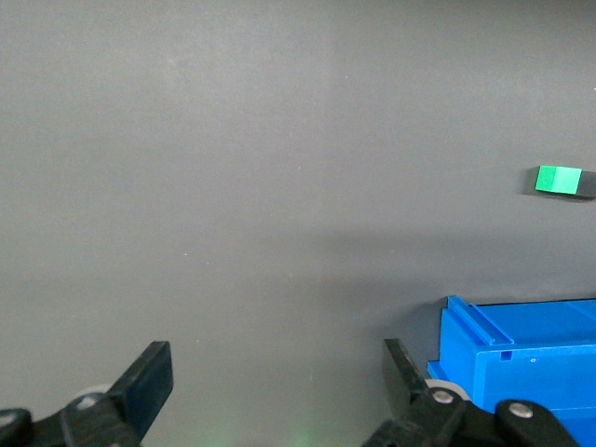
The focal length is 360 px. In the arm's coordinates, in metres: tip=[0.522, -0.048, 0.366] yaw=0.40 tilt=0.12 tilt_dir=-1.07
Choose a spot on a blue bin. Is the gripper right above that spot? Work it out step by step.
Blue bin: at (531, 351)
Going straight down, the gripper lands at: (290, 217)
Offset right in the picture ~ 0.281 m
Offset up in the picture ~ -0.140 m
Picture right, in the arm's axes = (cos(yaw), sin(yaw)) = (cos(0.40), sin(0.40)) = (0.921, 0.389)
Picture up, in the arm's axes = (-sin(yaw), cos(yaw)) = (-0.389, 0.921)
Move = offset right * picture right + offset up * picture up = 0.281 * (0.921, 0.389) + (-0.140) * (-0.389, 0.921) = (0.313, -0.020) m
Target = tip + move = (0.522, -0.048) + (0.313, -0.020) = (0.835, -0.068) m
Distance to move = sqrt(0.313**2 + (-0.020)**2) = 0.314 m
Lined up (within 0.02 m)? 0.314 >= 0.02, so no
